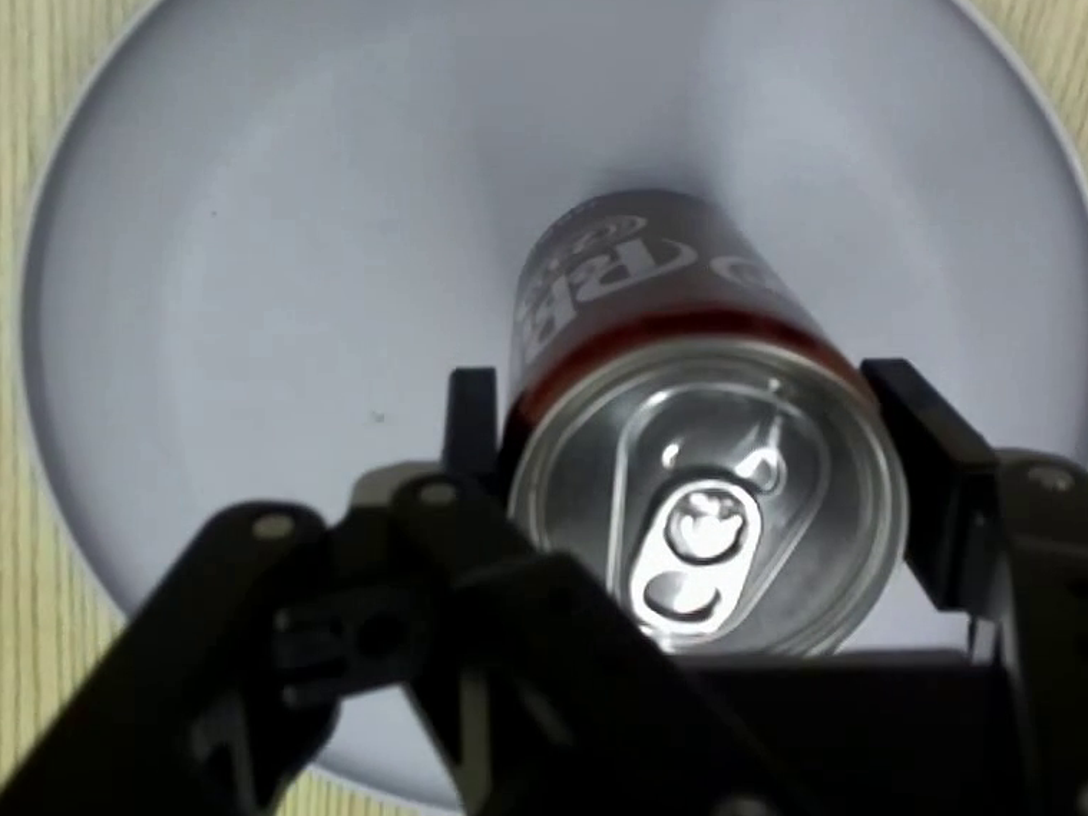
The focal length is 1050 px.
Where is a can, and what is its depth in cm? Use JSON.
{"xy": [698, 446], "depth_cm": 14.1}
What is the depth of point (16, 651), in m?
0.32
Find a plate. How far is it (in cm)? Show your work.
Location: (532, 23)
Edge pixels: (22, 271), (1049, 111)
Size in the image = sqrt((1049 - 22)^2 + (271 - 111)^2) = 1039 px
Actual size ≈ 23.7 cm
Depth = focal length * actual size / size in the image = 1050 * 23.7 / 1039 = 24.0 cm
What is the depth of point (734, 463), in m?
0.14
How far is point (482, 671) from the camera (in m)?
0.10
